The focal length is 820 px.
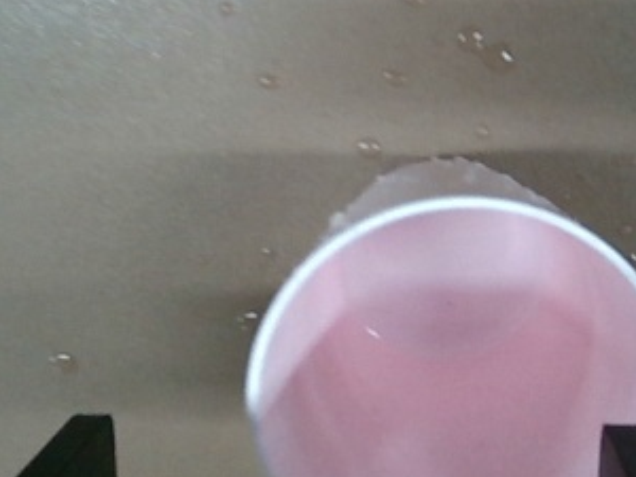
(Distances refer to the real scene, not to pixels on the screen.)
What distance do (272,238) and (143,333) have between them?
1.84 inches

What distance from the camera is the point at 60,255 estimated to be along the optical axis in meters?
0.236

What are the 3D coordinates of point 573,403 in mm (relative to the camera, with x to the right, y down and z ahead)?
(61, 39, 195)

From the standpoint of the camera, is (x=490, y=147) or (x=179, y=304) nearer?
(x=490, y=147)

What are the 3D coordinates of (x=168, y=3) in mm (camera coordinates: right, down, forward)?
(-38, -61, 212)

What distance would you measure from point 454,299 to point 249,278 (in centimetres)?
5.7

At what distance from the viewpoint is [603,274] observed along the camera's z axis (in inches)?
7.56

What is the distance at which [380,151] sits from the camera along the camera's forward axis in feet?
0.718

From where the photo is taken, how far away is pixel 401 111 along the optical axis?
0.705 ft

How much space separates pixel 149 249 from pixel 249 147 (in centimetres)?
4.0

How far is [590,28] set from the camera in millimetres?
203

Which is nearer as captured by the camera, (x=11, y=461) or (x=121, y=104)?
(x=121, y=104)

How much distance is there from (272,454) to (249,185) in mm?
81

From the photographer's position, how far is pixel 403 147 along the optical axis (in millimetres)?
218

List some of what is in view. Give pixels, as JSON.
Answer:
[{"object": "cup", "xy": [461, 403]}]

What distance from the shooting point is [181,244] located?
23.2cm

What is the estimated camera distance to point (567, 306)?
0.695 feet

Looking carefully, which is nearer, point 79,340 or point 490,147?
point 490,147
